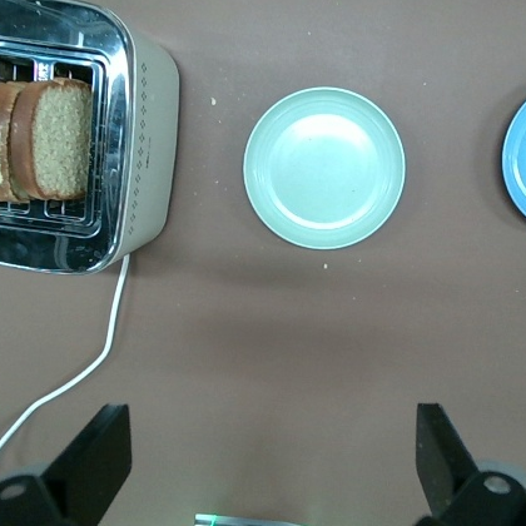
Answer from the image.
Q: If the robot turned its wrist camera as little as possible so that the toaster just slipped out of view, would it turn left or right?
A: right
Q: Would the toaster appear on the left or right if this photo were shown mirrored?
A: right
